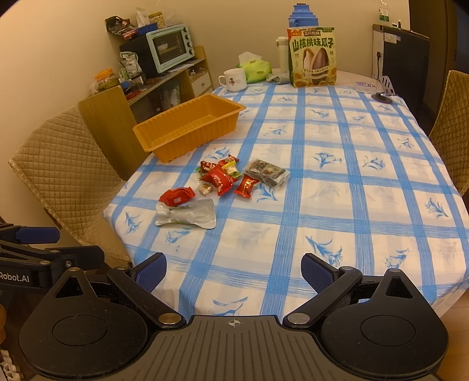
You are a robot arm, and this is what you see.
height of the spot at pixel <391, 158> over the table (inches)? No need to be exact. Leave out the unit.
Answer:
0
